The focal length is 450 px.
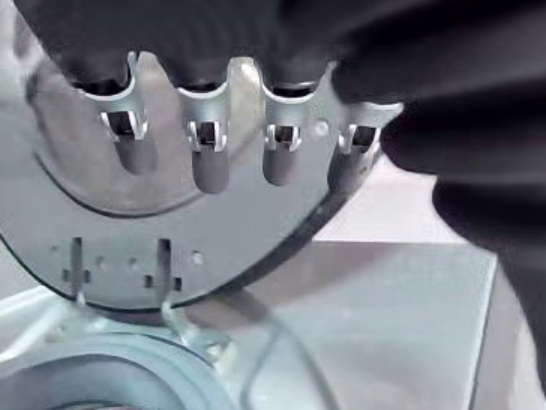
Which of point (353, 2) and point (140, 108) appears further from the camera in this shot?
point (140, 108)

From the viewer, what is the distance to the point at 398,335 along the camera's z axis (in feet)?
0.791

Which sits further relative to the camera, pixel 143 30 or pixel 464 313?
pixel 464 313

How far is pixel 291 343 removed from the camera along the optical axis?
26.5cm

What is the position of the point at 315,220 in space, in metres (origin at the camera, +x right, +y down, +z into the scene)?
(0.022, 0.008, 0.227)

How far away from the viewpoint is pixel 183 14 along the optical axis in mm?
84

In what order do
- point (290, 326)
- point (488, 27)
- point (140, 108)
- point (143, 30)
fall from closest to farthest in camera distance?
point (488, 27) → point (143, 30) → point (140, 108) → point (290, 326)

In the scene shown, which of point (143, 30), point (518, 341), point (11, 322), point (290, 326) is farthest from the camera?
point (11, 322)

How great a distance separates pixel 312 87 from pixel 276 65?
44 millimetres

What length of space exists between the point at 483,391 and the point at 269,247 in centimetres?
12.2

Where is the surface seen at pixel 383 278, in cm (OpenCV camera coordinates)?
(6.8, 4.6, 27.6)

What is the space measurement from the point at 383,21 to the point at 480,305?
8.38 inches

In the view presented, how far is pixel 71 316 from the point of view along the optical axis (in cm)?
37.2

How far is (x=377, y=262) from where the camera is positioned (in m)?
0.288

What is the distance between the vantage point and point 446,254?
273 millimetres

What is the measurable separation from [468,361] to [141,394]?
20.7cm

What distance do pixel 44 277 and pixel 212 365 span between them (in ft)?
0.508

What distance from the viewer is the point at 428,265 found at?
0.271 meters

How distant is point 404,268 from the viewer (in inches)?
10.86

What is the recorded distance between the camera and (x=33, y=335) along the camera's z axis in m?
0.376

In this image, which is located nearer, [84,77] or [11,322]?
[84,77]

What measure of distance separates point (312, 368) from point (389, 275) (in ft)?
0.245

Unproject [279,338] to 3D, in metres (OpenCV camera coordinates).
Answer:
(0.004, 0.081, 0.270)
